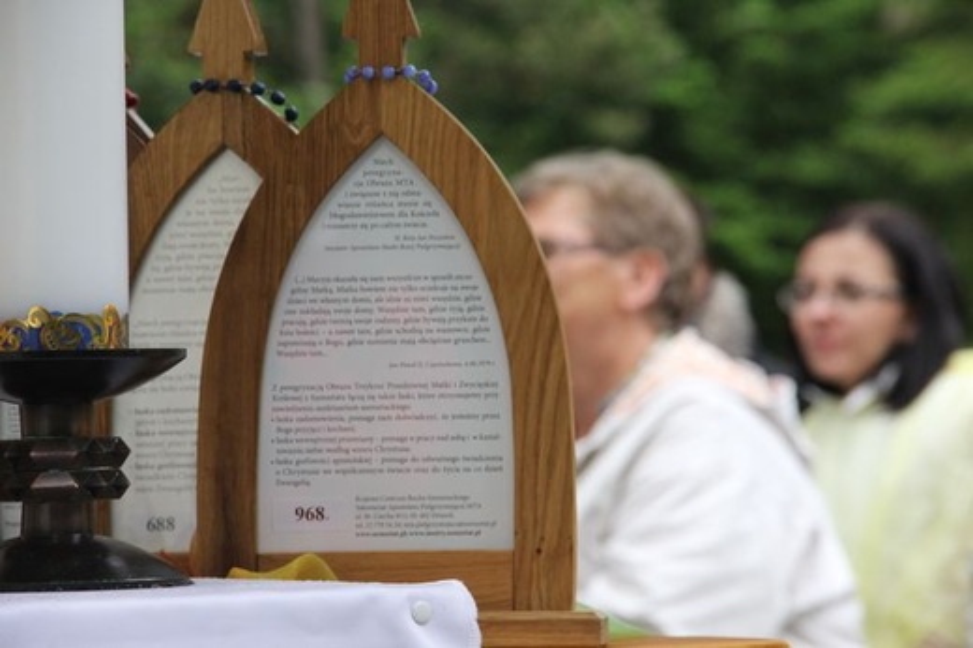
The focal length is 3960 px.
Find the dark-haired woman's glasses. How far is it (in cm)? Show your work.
Pixel: (833, 294)
Endpoints: (777, 296), (900, 293)
Span in pixels = sqrt((900 - 777)^2 + (296 - 293)^2) = 123 px
Actual span: about 14.7 cm
Depth = focal length * actual span / span in pixels = 3960 * 14.7 / 123 = 473.3 cm
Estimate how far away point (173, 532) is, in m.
2.168
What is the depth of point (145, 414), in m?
2.171
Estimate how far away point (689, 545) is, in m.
3.592
